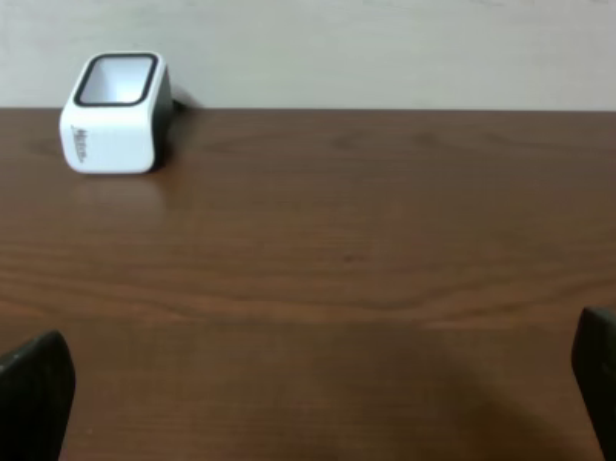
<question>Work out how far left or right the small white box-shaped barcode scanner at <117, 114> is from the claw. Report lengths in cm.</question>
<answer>left 18.1 centimetres</answer>
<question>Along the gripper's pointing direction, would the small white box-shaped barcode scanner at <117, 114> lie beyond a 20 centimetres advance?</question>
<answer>yes</answer>
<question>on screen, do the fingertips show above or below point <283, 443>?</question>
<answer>above</answer>
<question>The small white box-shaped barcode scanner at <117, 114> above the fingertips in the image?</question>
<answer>yes</answer>
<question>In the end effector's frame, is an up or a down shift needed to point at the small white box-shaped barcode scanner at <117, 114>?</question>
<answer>down</answer>
